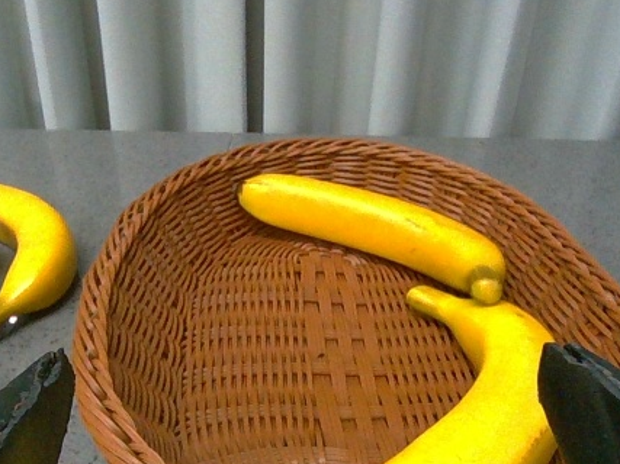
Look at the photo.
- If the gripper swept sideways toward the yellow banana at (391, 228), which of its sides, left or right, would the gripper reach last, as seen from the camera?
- right
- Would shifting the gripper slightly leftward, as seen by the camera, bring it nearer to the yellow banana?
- no
